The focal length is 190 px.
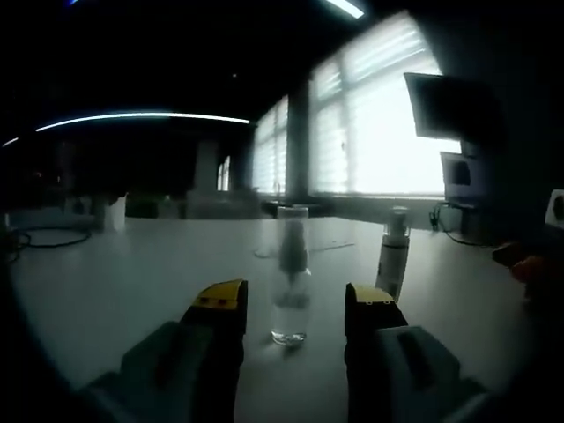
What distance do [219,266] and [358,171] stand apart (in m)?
1.521

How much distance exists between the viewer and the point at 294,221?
13.7 centimetres

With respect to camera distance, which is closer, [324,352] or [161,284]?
[324,352]

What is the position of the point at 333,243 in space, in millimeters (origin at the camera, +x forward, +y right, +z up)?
(557, 135, -117)

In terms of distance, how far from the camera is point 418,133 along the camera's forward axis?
0.684 meters

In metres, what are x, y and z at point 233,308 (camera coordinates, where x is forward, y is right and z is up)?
(0.080, -0.028, -0.051)

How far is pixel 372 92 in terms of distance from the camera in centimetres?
134.4

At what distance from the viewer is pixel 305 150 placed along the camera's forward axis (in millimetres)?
2346

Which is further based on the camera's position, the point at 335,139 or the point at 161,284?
the point at 335,139

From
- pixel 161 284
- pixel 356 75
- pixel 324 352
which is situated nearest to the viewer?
pixel 324 352

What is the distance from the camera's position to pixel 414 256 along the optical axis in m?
0.379

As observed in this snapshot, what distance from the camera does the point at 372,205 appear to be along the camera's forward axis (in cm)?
144.7

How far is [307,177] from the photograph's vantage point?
230.7cm

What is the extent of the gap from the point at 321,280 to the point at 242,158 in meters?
4.088

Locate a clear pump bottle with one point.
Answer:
(291, 273)

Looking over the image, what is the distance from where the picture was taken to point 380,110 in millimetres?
1300

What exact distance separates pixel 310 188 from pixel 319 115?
0.901 m

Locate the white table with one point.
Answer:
(132, 282)

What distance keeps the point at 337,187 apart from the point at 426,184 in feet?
3.035
